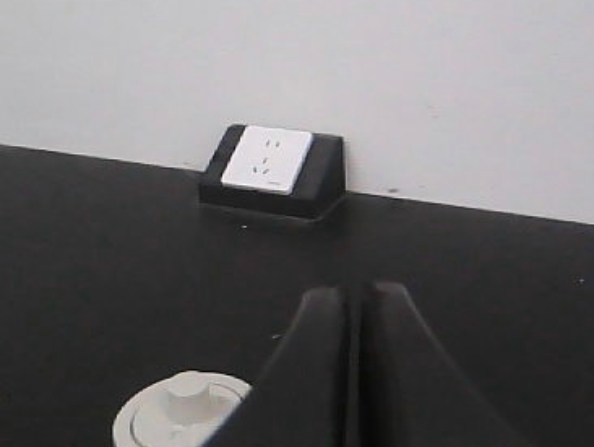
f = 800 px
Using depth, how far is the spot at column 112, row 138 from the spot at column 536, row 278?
58.8 cm
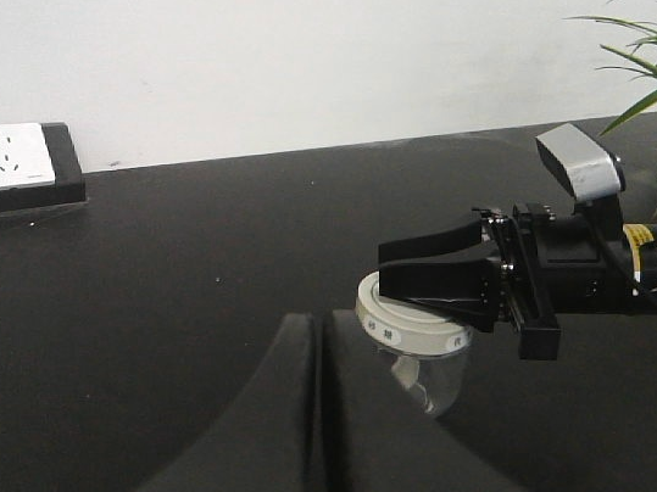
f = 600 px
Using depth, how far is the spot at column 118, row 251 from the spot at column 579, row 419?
42.4 cm
